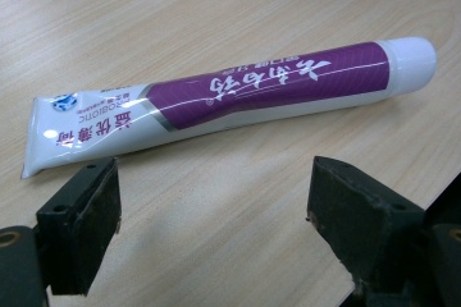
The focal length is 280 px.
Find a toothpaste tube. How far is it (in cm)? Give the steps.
Location: (90, 124)
Opposite edges: (28, 138), (433, 50)
Apparent size = sqrt((433 - 28)^2 + (138 - 50)^2) = 414 px
Real size: about 19.8 cm
Distance = focal length * real size / apparent size = 280 * 19.8 / 414 = 13.4 cm
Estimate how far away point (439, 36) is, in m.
0.171
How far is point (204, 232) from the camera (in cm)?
12.4
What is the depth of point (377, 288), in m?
0.066
